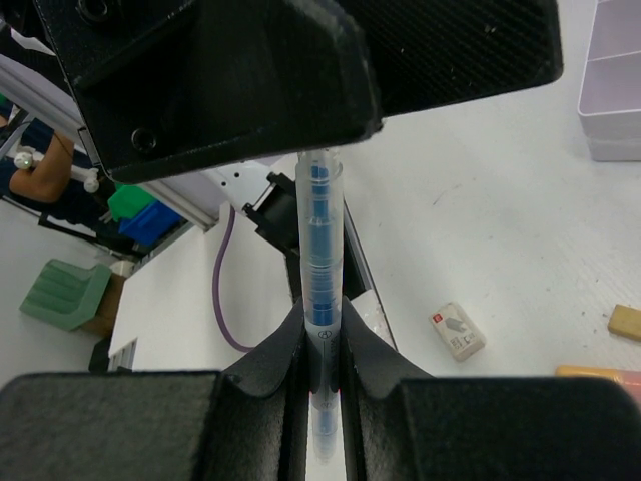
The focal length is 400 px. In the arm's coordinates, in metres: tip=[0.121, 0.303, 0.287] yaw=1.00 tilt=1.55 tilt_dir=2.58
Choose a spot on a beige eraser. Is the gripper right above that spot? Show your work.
Beige eraser: pixel (624, 323)
Going straight down, the gripper lands at: (324, 293)
Offset right in the image: about 0.102 m
Offset up in the image: about 0.067 m (measured in the arm's xy plane; from this camera angle, the point appears below the landing spot)
Image right, in the arm's axes = (cos(yaw), sin(yaw)) = (cos(1.00), sin(1.00)) = (0.540, 0.841)
Image up, in the arm's axes = (-sin(yaw), cos(yaw)) = (-0.841, 0.540)
Move = offset right * image right + offset up * image up = 0.102 * (0.540, 0.841) + 0.067 * (-0.841, 0.540) = (-0.001, 0.122) m
Target = tip + move = (0.121, 0.303) + (-0.001, 0.122) = (0.120, 0.425) m
Length of the move = sqrt((-0.001)^2 + 0.122^2) = 0.122 m
Lined up (within 0.02 m)? 0.122 >= 0.02, so no
